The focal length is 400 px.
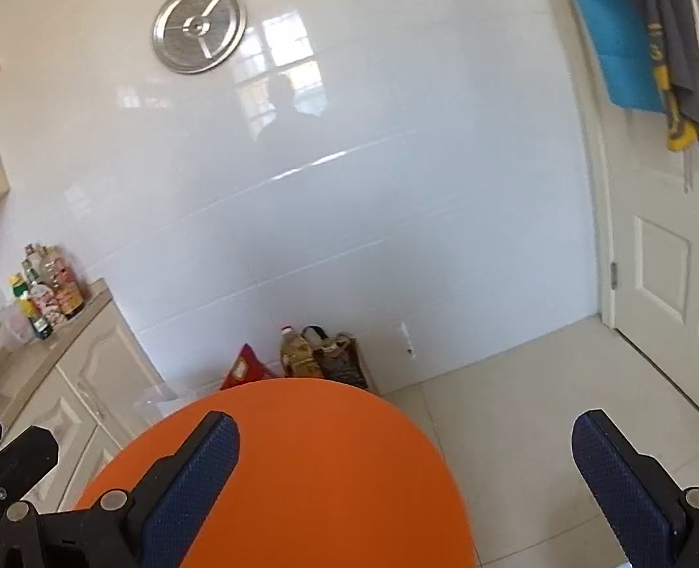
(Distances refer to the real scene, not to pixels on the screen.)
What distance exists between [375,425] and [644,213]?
103.6cm

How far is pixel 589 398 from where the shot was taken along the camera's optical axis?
1101 mm

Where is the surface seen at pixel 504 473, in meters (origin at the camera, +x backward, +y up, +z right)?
(-1.005, -0.546, 0.435)

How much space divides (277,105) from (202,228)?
0.434 m

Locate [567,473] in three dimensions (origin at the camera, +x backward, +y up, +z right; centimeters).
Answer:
(-91.0, -53.1, 59.2)

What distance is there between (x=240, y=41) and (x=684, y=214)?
1301mm

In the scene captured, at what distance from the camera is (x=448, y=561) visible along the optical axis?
252 millimetres

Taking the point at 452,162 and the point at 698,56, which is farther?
the point at 452,162

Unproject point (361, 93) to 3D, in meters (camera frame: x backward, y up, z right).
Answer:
(-1.067, 0.546, 0.022)

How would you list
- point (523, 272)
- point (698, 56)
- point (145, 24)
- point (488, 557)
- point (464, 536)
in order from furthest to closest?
point (523, 272), point (145, 24), point (488, 557), point (698, 56), point (464, 536)

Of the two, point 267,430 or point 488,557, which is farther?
point 488,557

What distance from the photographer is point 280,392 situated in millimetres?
539

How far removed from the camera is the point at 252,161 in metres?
1.126

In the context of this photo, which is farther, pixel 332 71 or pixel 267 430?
pixel 332 71

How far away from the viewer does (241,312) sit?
1.313 meters

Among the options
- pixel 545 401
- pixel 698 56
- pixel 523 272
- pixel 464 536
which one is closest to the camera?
pixel 464 536

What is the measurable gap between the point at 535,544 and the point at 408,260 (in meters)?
0.926

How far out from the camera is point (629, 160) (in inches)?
36.06

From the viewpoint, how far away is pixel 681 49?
1.531 feet

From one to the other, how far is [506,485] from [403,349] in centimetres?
60.6

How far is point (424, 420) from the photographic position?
130.9 centimetres

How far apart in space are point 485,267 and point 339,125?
0.667 meters

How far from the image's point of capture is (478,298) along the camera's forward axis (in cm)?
135.0
